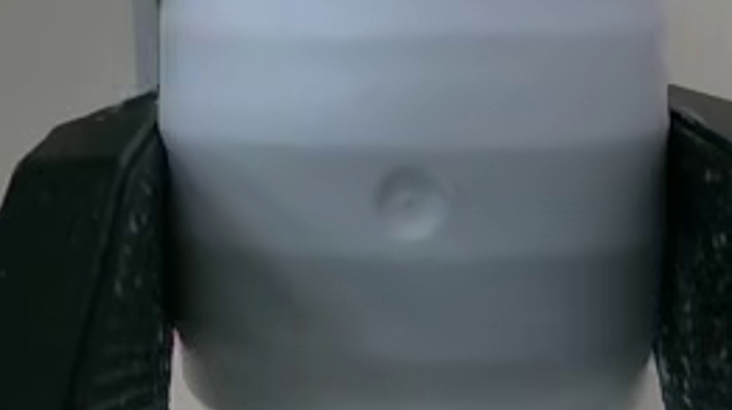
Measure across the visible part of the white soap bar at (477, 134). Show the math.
Real size: about 3.9 cm
Endpoints: (164, 134), (663, 134)
Size in the image = 663 - 164 = 499 px
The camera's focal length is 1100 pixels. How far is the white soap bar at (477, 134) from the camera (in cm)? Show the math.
Distance from the camera = focal length * real size / size in the image = 1100 * 3.9 / 499 = 8.6 cm
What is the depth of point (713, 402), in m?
0.079
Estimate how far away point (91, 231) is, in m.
0.070
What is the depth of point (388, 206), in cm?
8.1
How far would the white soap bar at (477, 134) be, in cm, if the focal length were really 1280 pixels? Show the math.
Distance from the camera = focal length * real size / size in the image = 1280 * 3.9 / 499 = 10.0 cm
